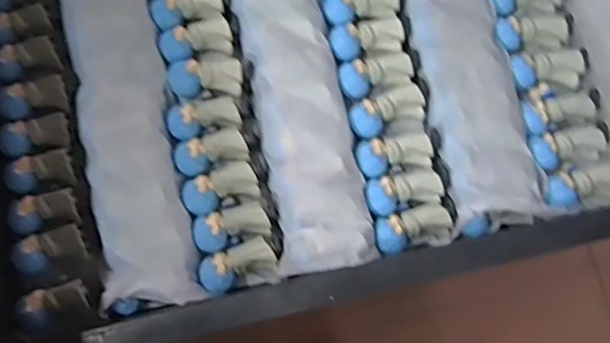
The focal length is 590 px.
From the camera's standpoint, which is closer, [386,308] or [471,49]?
[471,49]

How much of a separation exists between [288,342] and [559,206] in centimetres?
61.4

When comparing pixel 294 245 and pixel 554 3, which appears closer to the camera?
pixel 294 245

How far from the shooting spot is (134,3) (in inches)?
17.63

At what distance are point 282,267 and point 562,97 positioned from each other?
0.245 metres

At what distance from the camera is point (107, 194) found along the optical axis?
42.4 cm

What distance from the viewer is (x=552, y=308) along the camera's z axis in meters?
1.000

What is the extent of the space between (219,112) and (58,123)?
11.9 centimetres

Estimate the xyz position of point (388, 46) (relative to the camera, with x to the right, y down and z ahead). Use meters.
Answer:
(0.064, -0.096, 0.454)

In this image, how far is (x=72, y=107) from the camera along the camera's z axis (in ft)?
1.445

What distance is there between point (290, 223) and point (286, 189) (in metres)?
0.025

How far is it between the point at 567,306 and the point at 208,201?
0.781 m

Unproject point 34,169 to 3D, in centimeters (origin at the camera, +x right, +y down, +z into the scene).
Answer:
(-19.9, -0.2, 43.5)

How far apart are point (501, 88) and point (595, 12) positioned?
12.1cm

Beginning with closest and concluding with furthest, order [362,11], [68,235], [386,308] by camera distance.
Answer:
[68,235] < [362,11] < [386,308]

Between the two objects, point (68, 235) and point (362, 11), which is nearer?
point (68, 235)

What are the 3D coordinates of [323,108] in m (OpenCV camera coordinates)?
(0.014, -0.046, 0.432)

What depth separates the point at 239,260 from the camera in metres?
0.418

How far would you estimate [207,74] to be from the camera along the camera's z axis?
0.447 m

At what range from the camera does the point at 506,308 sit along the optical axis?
3.366 feet

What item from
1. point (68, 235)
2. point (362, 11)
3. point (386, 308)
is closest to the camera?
point (68, 235)

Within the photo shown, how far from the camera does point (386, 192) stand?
1.395 ft

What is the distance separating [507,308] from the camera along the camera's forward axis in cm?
102.6
